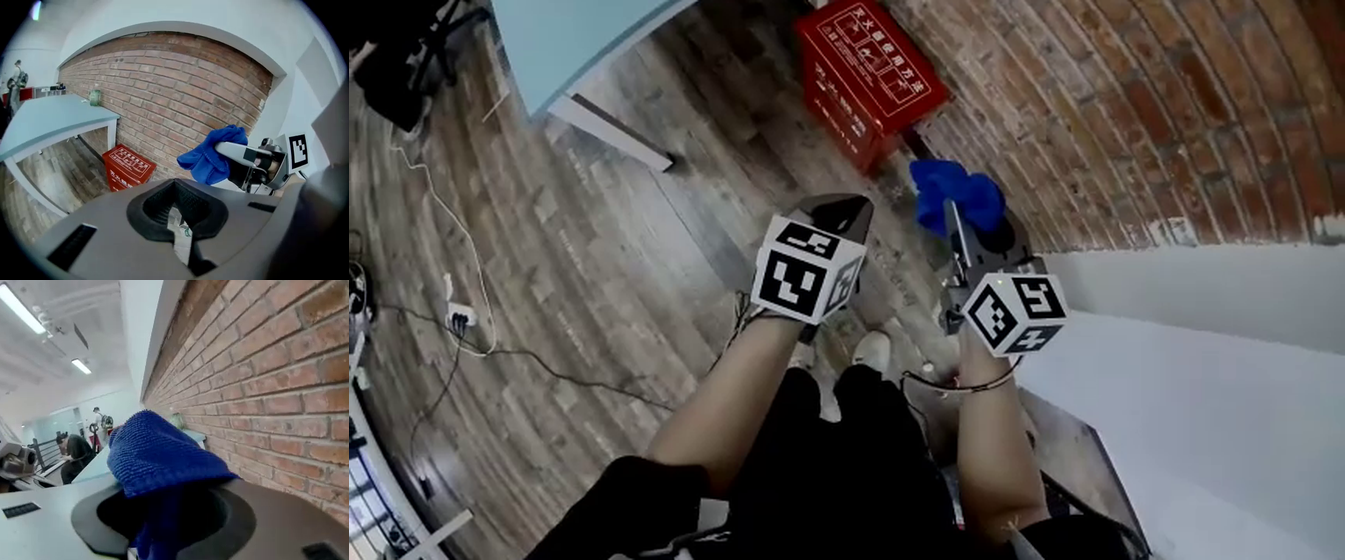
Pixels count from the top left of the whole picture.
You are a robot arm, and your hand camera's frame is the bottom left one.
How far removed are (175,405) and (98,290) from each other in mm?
1930

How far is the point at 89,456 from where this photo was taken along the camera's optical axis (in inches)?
76.99

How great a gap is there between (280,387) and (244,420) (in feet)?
0.62

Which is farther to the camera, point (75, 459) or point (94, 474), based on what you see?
point (75, 459)

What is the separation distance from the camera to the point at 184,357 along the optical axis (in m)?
0.72

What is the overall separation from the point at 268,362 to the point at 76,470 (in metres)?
2.51

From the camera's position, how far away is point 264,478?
43.4cm

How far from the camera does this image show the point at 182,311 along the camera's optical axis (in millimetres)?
535

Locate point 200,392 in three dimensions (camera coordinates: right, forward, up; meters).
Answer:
(0.138, 0.695, 0.146)

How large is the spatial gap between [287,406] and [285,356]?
0.401 feet

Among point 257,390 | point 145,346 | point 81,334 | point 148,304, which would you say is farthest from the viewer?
point 81,334

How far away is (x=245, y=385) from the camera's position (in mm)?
395

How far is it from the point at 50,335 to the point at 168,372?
257.1 centimetres

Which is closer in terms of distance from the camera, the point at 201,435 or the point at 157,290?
the point at 157,290

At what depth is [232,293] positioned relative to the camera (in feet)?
0.90

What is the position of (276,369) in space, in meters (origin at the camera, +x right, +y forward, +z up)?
(0.259, 0.276, 0.118)

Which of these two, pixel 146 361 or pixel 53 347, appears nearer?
pixel 146 361

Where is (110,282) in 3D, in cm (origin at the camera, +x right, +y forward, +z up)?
(-83.9, 108.6, 181.2)

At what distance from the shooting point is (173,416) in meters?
1.07

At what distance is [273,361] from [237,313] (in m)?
0.18

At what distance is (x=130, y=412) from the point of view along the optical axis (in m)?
4.63

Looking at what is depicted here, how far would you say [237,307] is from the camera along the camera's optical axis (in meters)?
0.29

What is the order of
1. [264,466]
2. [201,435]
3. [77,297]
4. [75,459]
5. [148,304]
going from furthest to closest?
[75,459] → [77,297] → [201,435] → [148,304] → [264,466]
